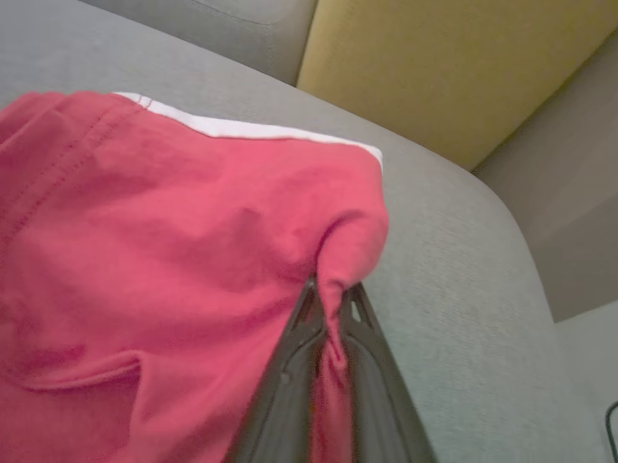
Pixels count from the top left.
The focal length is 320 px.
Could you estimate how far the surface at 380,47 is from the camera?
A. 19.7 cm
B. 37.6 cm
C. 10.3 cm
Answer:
B.
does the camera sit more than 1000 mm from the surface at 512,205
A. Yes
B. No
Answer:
B.
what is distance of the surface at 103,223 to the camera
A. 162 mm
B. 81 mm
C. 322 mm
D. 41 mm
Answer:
A.
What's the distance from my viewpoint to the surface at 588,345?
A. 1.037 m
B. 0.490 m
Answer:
B.
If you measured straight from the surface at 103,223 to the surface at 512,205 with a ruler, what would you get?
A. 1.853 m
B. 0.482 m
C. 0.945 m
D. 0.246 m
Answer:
B.
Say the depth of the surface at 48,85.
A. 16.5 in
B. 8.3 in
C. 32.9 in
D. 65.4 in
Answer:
B.
